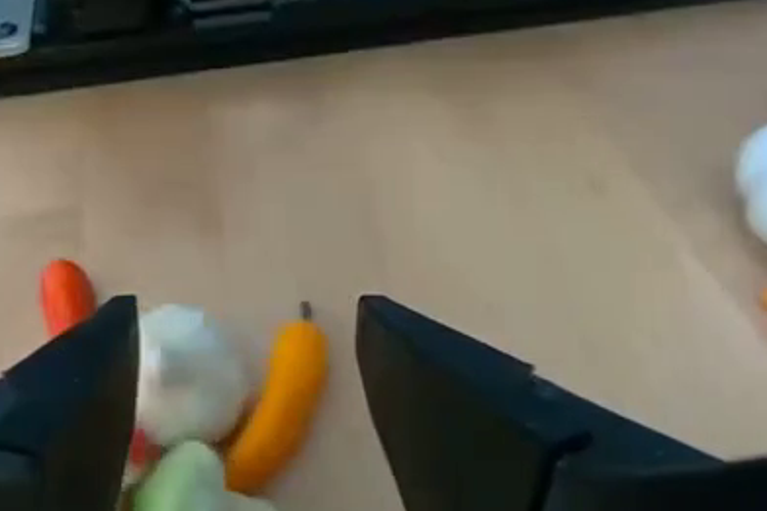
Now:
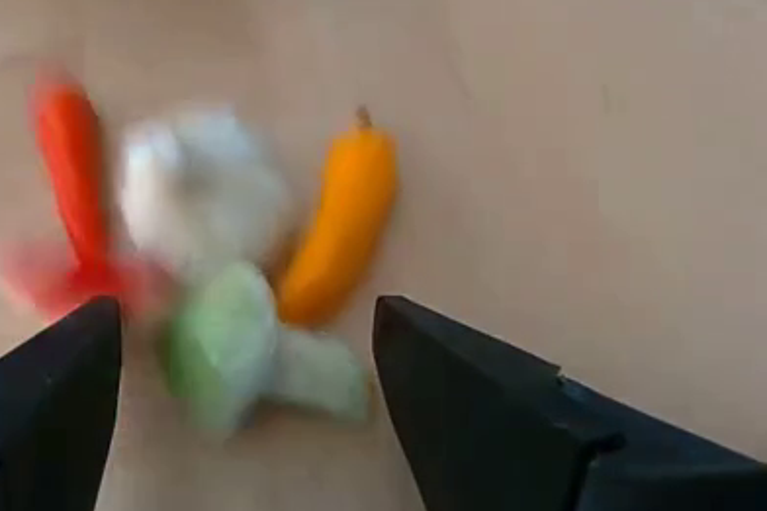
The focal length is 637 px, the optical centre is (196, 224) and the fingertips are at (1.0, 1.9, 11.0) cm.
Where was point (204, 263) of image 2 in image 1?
[170, 435]
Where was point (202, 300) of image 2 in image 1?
[162, 474]
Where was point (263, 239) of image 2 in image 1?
[218, 419]
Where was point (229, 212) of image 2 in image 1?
[193, 396]
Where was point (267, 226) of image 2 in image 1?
[222, 407]
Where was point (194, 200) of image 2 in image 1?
[169, 388]
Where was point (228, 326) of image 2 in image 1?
[189, 495]
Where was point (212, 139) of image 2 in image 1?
[184, 337]
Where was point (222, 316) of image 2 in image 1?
[178, 488]
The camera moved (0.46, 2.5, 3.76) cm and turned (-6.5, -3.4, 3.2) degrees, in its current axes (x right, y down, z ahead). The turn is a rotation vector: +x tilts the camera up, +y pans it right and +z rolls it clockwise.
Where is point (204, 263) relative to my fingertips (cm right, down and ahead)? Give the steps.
Same point in image 1: (170, 435)
Lens distortion: small
Without the rotation = (170, 435) rotated by (6.5, 3.4, -3.2) degrees = (218, 357)
Disparity in y = 357 − 263 = 94 px
Pixels from centre = 357 − 224 = 133 px
Depth = (focal length × move down − pixels from centre × move ahead) ÷ disparity = (637 × 2.5 − 133 × 3.76) ÷ 94 = (1592.5 − 500.08) ÷ 94 = 1092.42 ÷ 94 = 11.6 cm
Right of the camera = (x − centre x) × depth ÷ focal length = (204 − 196) × 11.6 ÷ 637 = 0.1 cm
Down from the camera = (y − centre y) × depth ÷ focal length = (263 − 224) × 11.6 ÷ 637 = 0.7 cm
From the fingertips = (right, down, depth) − fingertips = (0.1, 0.7, 11.6) − (1.0, 1.9, 11.0) = (-0.9, -1.2, 0.6) cm
Is that point where the fingertips would close? maybe
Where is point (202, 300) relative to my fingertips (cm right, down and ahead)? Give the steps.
Same point in image 1: (162, 474)
Lens distortion: small
Without the rotation = (162, 474) rotated by (6.5, 3.4, -3.2) degrees = (212, 394)
Disparity in y = 394 − 300 = 94 px
Pixels from centre = 394 − 224 = 170 px
Depth = (focal length × move down − pixels from centre × move ahead) ÷ disparity = (637 × 2.5 − 170 × 3.76) ÷ 94 = (1592.5 − 639.2) ÷ 94 = 953.3 ÷ 94 = 10.1 cm
Right of the camera = (x − centre x) × depth ÷ focal length = (202 − 196) × 10.1 ÷ 637 = 0.1 cm
Down from the camera = (y − centre y) × depth ÷ focal length = (300 − 224) × 10.1 ÷ 637 = 1.2 cm
From the fingertips = (right, down, depth) − fingertips = (0.1, 1.2, 10.1) − (1.0, 1.9, 11.0) = (-0.9, -0.7, -0.9) cm
Is that point where the fingertips would close? yes
